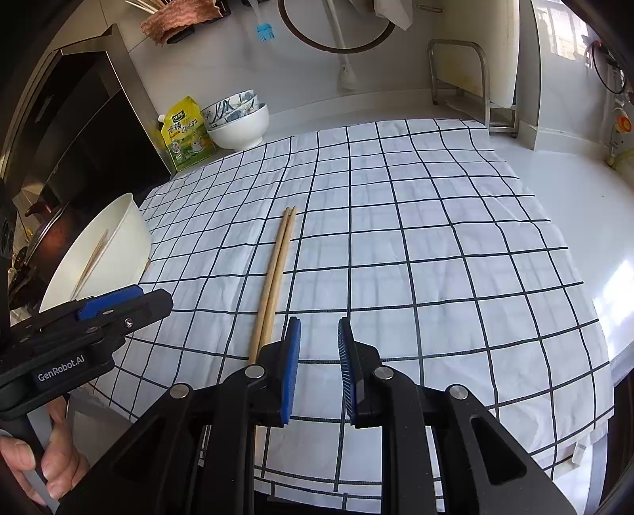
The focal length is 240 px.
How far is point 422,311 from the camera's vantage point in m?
0.155

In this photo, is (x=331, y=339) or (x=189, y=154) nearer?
(x=331, y=339)

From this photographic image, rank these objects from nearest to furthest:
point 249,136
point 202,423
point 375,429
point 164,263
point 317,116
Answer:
point 202,423 < point 375,429 < point 164,263 < point 249,136 < point 317,116

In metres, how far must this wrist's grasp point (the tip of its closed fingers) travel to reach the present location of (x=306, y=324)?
0.045

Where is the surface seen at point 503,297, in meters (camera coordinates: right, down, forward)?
(0.136, 0.020, 0.140)

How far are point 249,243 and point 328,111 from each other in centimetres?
40.8

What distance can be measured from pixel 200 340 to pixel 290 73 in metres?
0.534

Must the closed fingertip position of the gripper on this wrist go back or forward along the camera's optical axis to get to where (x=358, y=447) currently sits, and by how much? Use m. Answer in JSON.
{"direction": "back", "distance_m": 0.018}

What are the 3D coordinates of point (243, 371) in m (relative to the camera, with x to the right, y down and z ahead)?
(-0.026, 0.035, 0.077)

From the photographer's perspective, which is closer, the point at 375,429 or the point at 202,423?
the point at 202,423

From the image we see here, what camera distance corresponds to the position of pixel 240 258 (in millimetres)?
234

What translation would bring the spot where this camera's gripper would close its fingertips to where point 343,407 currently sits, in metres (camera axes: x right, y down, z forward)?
(0.014, 0.046, 0.000)

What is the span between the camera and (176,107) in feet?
1.400

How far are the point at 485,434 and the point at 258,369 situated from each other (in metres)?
0.078

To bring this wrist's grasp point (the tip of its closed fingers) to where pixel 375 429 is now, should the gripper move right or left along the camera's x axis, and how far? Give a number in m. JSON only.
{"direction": "right", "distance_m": 0.032}

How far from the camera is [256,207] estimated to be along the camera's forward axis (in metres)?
0.282

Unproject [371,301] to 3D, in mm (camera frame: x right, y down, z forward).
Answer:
(38, 22, 171)

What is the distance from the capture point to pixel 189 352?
17.9cm

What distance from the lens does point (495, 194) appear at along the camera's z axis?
20.1 cm

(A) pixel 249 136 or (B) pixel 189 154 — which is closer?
(A) pixel 249 136

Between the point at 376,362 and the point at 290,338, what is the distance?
0.037 m

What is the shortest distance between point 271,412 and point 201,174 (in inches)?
18.34

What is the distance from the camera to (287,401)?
0.229 feet

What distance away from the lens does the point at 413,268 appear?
17.8 centimetres

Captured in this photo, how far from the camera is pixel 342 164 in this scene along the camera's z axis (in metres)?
0.300

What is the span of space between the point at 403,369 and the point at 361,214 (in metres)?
0.150

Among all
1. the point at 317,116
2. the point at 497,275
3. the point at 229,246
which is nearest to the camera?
the point at 497,275
